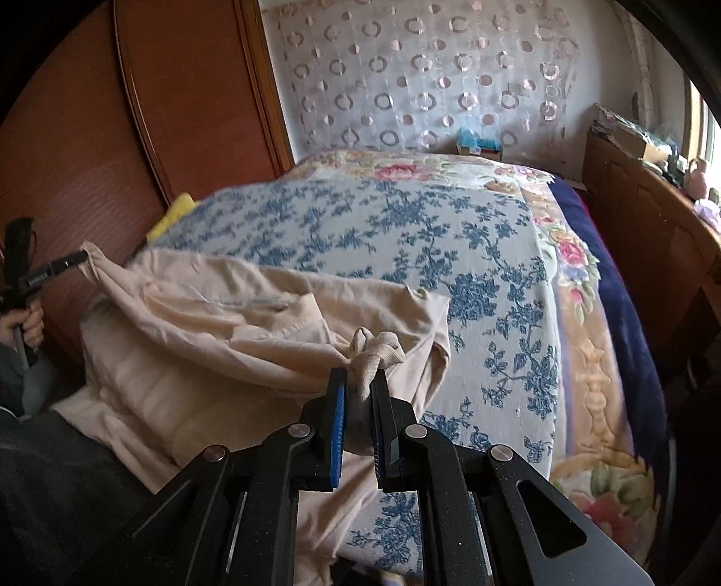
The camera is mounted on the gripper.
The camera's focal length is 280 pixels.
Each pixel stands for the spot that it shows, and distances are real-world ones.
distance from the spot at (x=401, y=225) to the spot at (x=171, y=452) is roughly 33.1 centimeters
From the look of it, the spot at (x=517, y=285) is 24.1 centimeters from the camera.
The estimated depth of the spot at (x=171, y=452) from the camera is 13.7 centimeters.
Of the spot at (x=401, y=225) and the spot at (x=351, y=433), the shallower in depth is the spot at (x=351, y=433).
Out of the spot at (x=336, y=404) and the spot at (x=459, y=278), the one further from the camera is the spot at (x=459, y=278).
